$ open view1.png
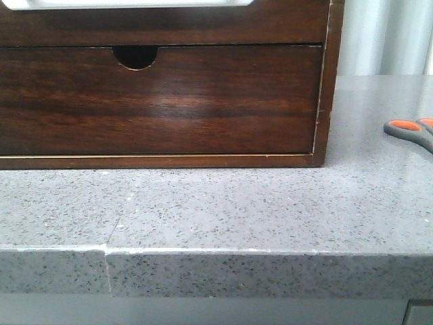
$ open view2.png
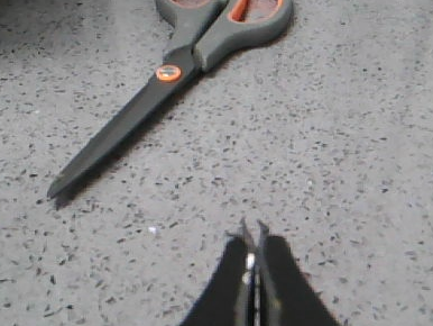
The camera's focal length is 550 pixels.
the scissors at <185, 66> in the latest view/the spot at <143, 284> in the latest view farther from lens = The scissors at <185, 66> in the latest view.
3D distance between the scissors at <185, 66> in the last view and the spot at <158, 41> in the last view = 41 millimetres.
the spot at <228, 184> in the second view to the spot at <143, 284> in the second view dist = 50 millimetres.
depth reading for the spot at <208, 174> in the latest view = 206 millimetres.
